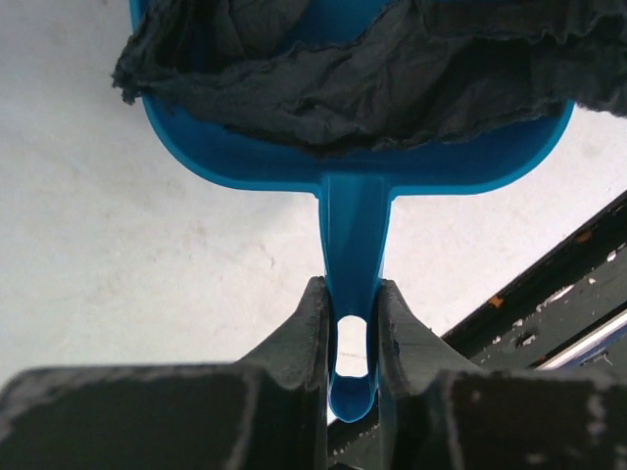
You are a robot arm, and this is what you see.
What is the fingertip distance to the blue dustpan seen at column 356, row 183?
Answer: That's about 46 mm.
